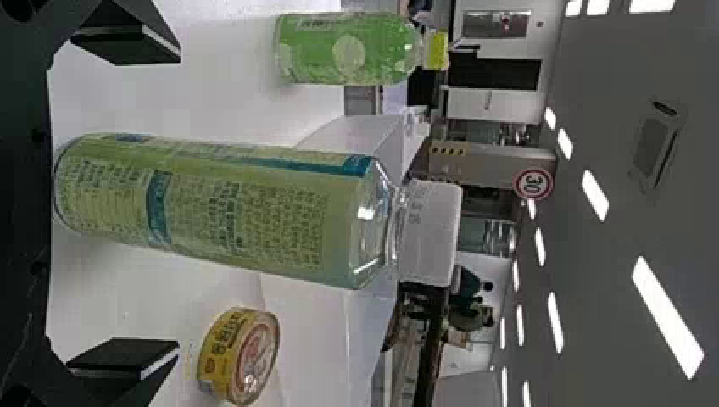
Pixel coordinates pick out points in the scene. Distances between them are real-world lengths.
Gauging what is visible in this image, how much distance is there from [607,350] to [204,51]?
16.571 ft

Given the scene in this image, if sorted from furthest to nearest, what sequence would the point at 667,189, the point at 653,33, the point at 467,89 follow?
the point at 467,89 → the point at 653,33 → the point at 667,189

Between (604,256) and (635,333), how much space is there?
3.594 ft

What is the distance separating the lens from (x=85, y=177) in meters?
0.158

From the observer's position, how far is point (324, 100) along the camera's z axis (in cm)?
45.5

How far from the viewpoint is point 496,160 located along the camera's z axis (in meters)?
7.403

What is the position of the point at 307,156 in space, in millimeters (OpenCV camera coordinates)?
(-21, -18, 147)

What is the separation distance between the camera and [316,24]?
319 mm

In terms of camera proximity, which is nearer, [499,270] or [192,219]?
[192,219]

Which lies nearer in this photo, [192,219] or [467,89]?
[192,219]

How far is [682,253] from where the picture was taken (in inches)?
117.28

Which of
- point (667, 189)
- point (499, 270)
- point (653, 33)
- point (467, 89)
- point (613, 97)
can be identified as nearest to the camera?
point (667, 189)

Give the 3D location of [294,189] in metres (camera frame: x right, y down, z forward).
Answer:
(-0.024, -0.005, 0.134)

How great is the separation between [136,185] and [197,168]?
0.028 m

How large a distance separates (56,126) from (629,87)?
5.417m

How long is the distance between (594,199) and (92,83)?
574.9cm

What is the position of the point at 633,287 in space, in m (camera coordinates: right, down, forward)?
(2.749, 0.859, 3.655)

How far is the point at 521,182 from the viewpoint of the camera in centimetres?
464.6

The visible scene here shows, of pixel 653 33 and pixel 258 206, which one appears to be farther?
pixel 653 33

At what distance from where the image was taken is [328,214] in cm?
13.0

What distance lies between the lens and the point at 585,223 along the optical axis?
514.2 centimetres

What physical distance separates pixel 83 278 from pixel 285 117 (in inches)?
9.05

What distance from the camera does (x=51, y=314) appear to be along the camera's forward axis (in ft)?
0.562
